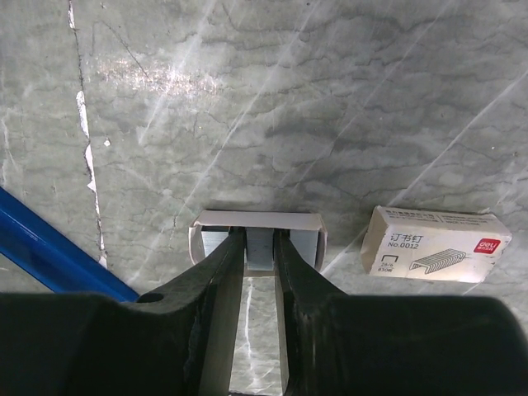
> How far off is the box at x=407, y=243 from the hand's fingertips?
a) 3.0 cm
b) 6.5 cm
b) 6.5 cm
